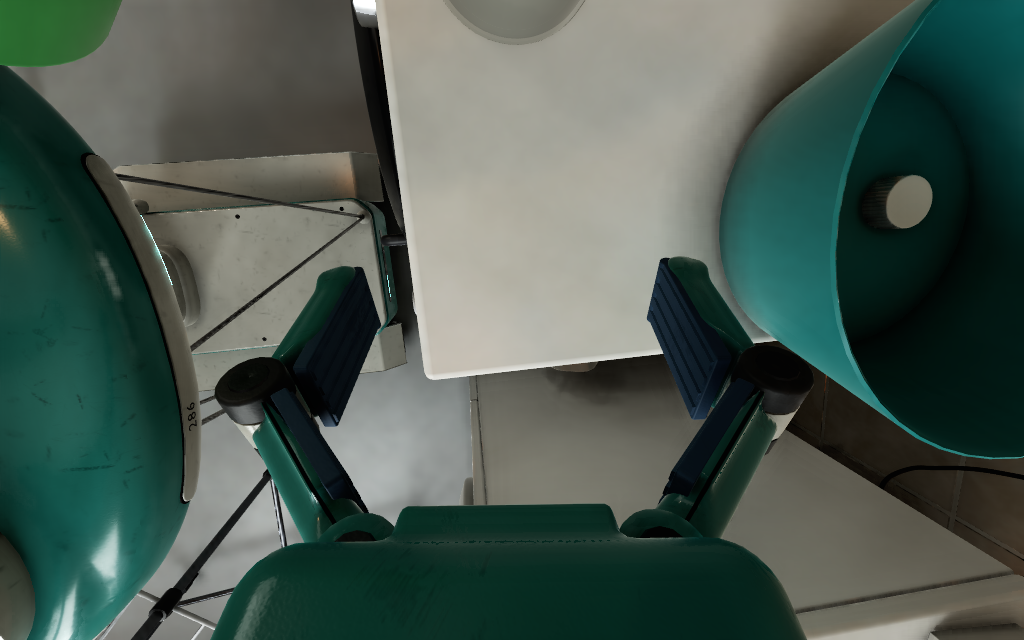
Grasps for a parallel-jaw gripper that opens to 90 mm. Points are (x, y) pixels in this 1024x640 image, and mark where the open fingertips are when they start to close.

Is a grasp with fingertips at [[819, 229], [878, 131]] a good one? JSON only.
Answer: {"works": false, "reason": "misses"}

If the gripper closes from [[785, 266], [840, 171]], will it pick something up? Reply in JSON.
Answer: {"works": false, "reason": "misses"}

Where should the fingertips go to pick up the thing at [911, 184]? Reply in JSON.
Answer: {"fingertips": [[881, 243], [891, 161]]}

